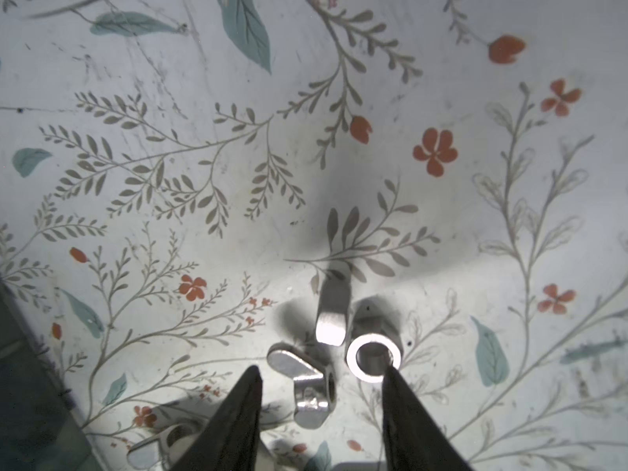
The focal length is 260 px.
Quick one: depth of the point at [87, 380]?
Roughly 0.163 metres.

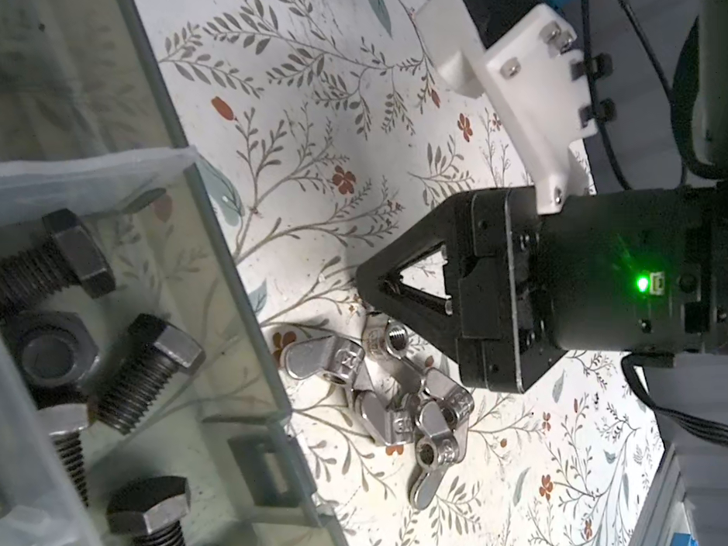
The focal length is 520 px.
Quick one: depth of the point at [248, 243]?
Roughly 0.237 metres.

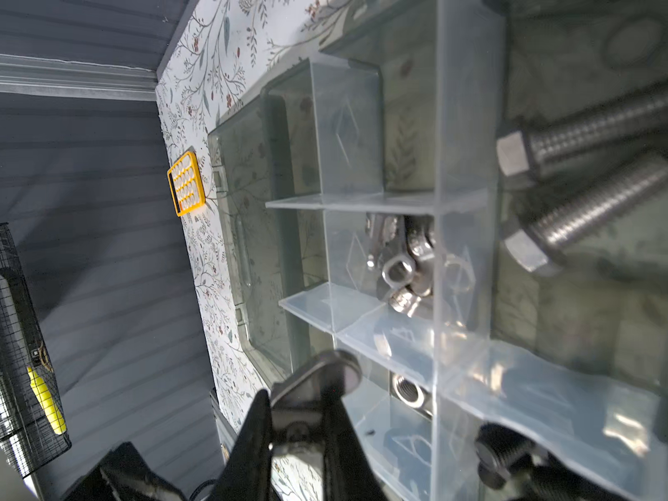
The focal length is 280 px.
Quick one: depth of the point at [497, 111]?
Roughly 0.134 metres.

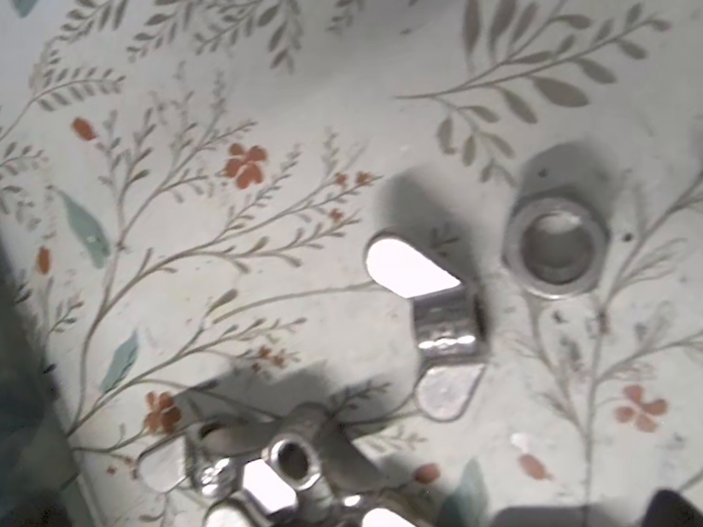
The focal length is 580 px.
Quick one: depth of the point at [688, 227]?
Roughly 0.139 metres.

